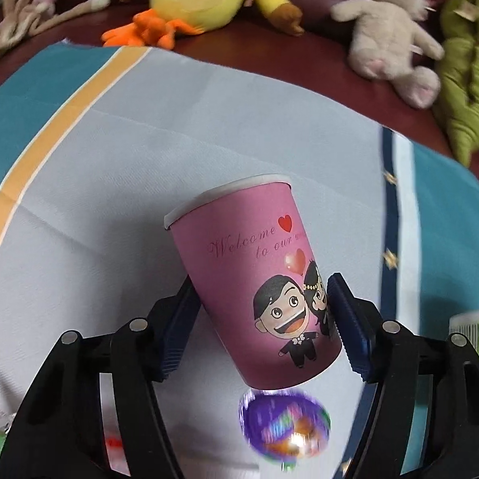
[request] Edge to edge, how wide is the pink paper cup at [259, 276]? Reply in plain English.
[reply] 4.8 centimeters wide.
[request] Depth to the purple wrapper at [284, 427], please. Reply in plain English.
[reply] Close to 10.4 centimeters.
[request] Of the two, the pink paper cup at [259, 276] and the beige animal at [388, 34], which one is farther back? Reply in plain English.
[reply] The beige animal is further away.
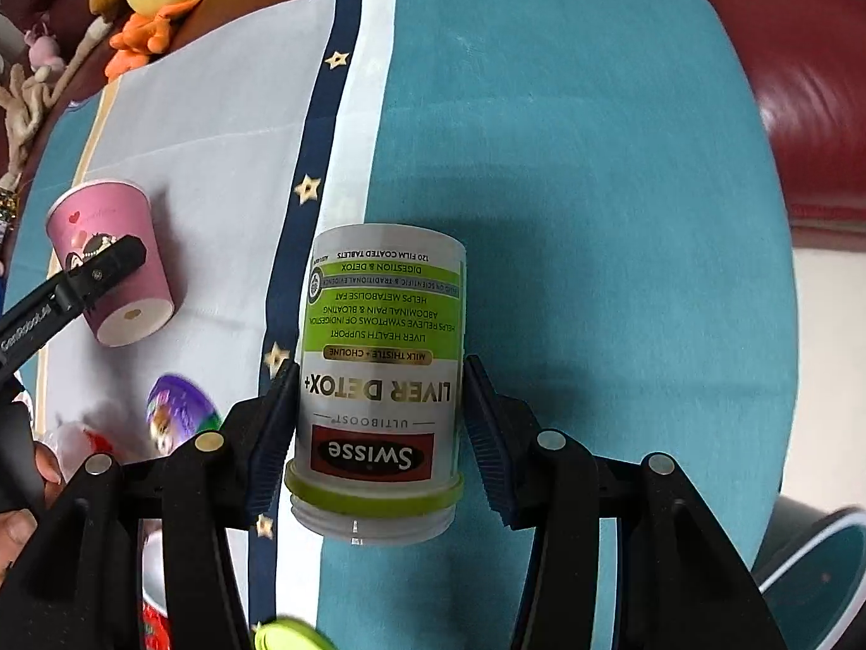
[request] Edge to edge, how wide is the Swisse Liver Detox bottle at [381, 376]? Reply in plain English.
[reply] 4.3 centimeters wide.
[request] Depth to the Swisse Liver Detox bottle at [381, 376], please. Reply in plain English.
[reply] Close to 9.2 centimeters.
